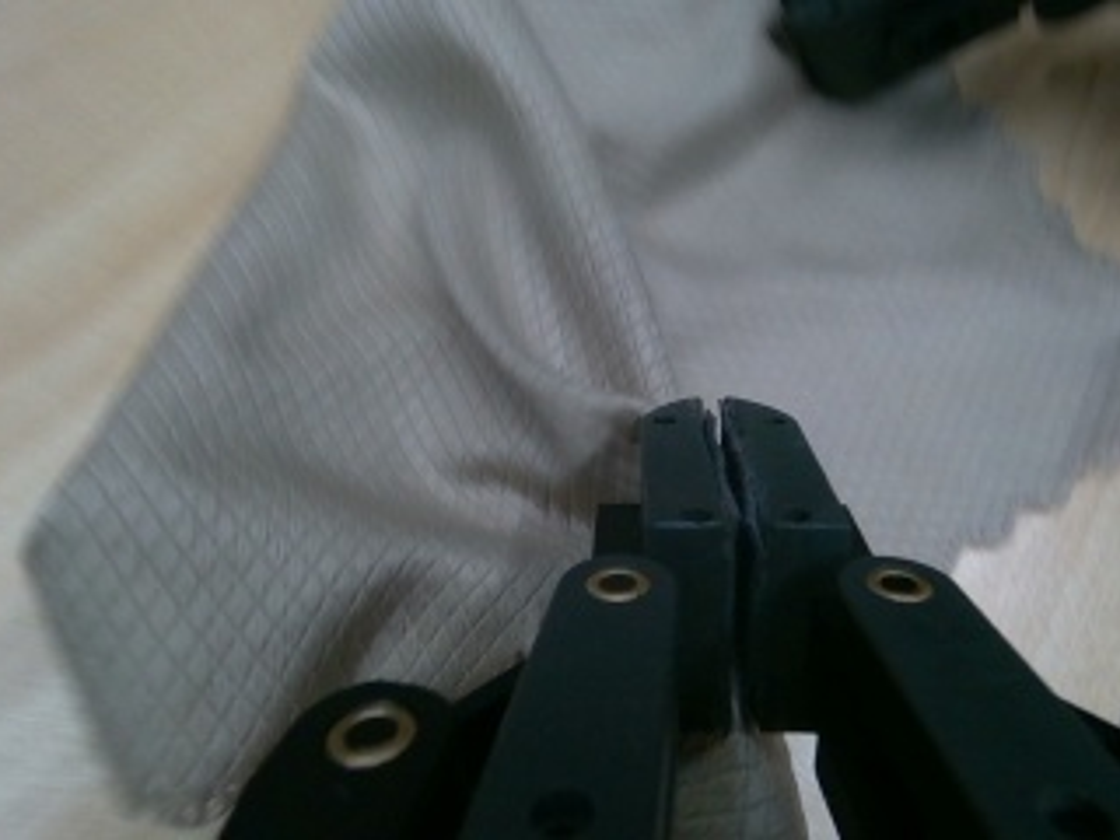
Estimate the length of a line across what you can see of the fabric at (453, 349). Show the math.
True span ≈ 18.6 cm
Opposite edges: (64, 484), (1017, 155)
Apparent span = √((1017 − 64)² + (484 − 155)²) = 1008 px
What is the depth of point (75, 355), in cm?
12.1
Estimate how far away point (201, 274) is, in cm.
11.3
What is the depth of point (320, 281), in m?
0.119
